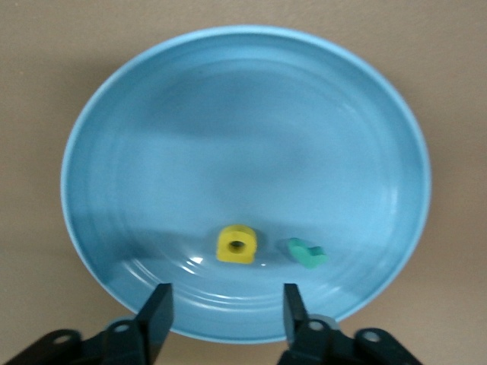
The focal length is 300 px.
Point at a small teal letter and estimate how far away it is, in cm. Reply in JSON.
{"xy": [307, 252], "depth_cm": 19.4}
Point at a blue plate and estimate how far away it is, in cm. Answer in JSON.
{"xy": [244, 91], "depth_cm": 15.1}
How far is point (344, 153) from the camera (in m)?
0.167
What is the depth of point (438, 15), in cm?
14.1
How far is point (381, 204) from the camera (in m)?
0.176
